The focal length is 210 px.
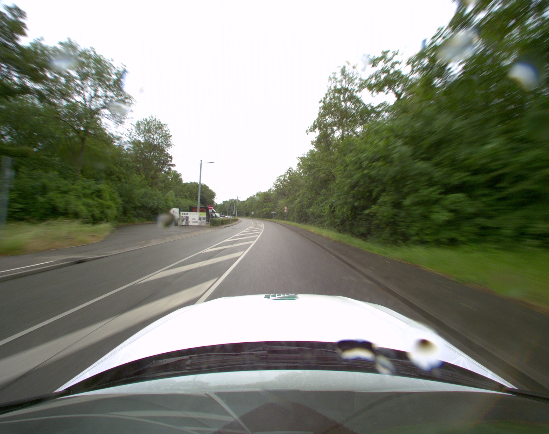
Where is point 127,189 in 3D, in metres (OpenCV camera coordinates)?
(-21.45, -3.66, 29.13)

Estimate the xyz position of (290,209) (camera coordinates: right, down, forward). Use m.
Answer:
(2.83, -1.51, 48.63)

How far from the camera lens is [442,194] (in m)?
7.45

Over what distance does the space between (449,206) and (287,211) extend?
4354 centimetres

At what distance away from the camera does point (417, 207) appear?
23.3ft

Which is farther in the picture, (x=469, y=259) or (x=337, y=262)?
(x=337, y=262)

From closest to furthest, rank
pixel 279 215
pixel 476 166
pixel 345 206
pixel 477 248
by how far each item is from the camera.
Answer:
pixel 477 248 < pixel 476 166 < pixel 345 206 < pixel 279 215

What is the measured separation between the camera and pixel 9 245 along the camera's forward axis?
7.61 m

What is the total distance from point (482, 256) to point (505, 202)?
2.30 meters

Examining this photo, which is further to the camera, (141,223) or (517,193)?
(141,223)

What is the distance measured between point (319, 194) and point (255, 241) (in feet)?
59.6

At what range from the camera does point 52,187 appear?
1577 cm

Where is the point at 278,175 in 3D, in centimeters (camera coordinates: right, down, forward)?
(9, -1451, 7551)

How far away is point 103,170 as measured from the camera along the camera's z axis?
29.6 m

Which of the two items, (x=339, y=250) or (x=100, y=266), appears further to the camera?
(x=339, y=250)

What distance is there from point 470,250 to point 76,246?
1587cm

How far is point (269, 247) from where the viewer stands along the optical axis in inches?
413

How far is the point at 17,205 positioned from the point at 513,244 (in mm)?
26394

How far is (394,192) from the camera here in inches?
372

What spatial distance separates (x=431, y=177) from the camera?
759 cm

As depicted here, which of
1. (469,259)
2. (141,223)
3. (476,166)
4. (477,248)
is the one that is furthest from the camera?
(141,223)

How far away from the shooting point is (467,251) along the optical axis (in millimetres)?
5827

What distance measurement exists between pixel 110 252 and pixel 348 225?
14624 millimetres
